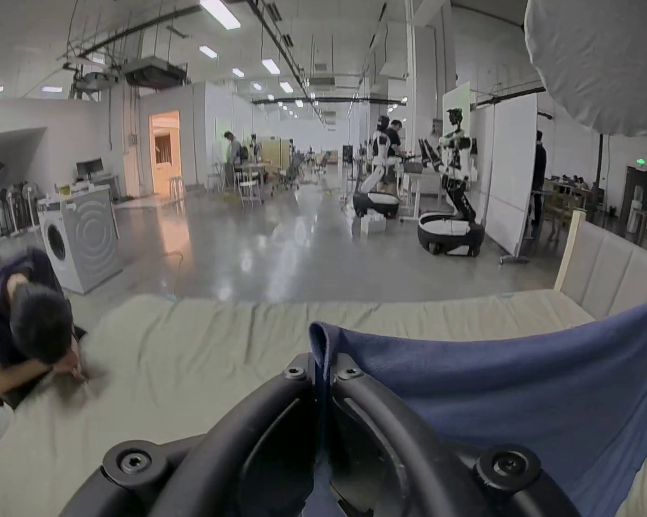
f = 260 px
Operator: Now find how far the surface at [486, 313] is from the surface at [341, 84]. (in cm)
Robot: 732.3 cm
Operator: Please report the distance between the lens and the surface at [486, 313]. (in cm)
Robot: 87.2 cm
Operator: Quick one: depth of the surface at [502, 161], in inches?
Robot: 101.1 in
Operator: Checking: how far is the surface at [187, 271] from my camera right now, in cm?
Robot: 228.8 cm
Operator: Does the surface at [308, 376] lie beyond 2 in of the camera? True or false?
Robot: true
